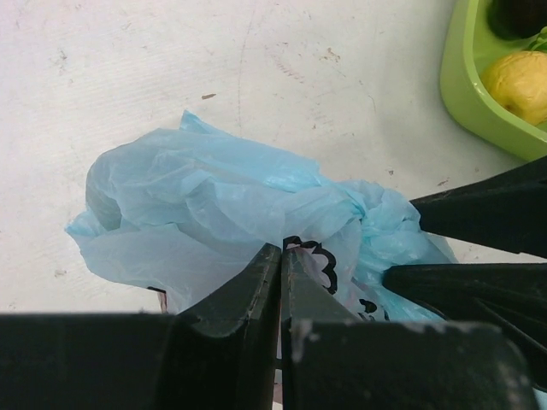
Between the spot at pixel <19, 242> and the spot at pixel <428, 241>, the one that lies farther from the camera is the spot at pixel <19, 242>.
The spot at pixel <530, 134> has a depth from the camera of 287 millimeters.
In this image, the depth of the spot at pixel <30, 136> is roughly 315 millimeters.
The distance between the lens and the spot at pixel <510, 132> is 306 millimeters.
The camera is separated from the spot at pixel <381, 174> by 351 millimeters.
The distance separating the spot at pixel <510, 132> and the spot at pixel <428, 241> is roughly 210 millimeters.
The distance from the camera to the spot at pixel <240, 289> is 94 millimeters.
